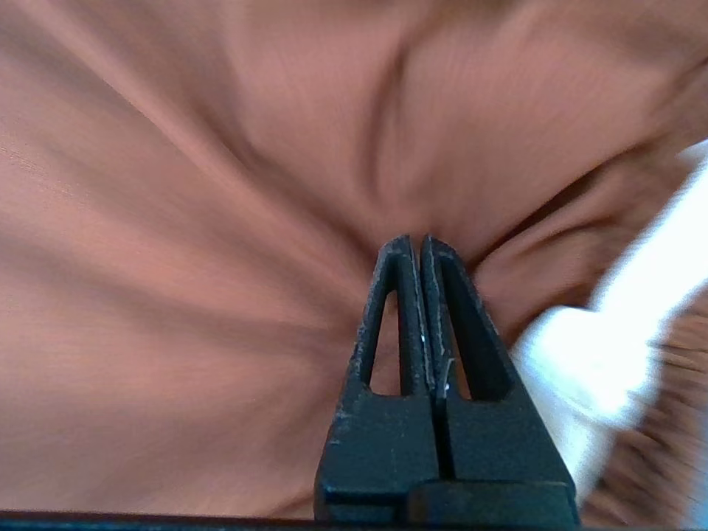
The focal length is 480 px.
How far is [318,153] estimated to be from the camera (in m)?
0.130

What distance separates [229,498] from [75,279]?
0.253ft

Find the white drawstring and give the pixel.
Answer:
(675, 272)

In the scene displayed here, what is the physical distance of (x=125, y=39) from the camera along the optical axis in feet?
0.412

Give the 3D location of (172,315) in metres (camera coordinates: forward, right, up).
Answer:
(0.140, -0.052, -0.014)

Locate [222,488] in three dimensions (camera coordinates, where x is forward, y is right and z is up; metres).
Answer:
(0.140, -0.039, -0.066)

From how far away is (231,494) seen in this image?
0.460ft

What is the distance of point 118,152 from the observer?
0.131 meters

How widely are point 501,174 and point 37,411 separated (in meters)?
0.147

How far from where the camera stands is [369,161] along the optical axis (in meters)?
0.130

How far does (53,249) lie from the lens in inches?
5.29

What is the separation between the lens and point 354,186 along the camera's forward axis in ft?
0.433

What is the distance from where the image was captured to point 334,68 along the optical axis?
0.407 ft

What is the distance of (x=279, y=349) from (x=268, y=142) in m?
0.060

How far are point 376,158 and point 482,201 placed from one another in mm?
31
